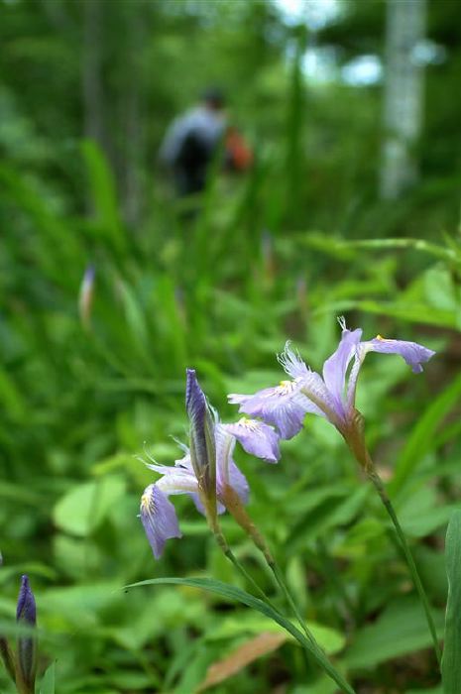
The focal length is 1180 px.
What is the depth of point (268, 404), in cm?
44.4
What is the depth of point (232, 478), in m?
0.470
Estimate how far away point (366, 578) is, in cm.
66.1
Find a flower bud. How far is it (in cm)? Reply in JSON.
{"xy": [201, 440], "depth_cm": 43.5}
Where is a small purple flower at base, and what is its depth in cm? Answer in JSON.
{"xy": [326, 387], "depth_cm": 44.6}
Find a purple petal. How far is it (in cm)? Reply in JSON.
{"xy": [340, 364], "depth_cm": 44.5}
